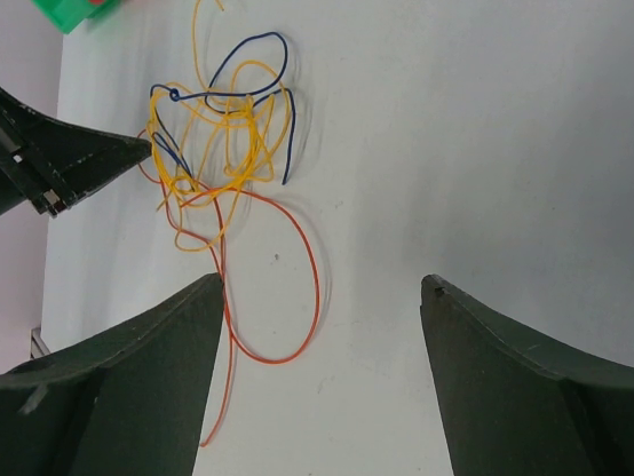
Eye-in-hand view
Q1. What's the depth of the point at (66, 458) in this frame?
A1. 6.3 centimeters

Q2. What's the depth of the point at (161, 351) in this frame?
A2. 9.5 centimeters

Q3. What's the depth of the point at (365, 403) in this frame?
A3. 22.2 centimeters

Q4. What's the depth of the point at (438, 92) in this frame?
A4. 19.5 centimeters

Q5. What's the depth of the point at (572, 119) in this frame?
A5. 15.5 centimeters

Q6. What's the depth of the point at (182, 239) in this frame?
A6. 36.9 centimeters

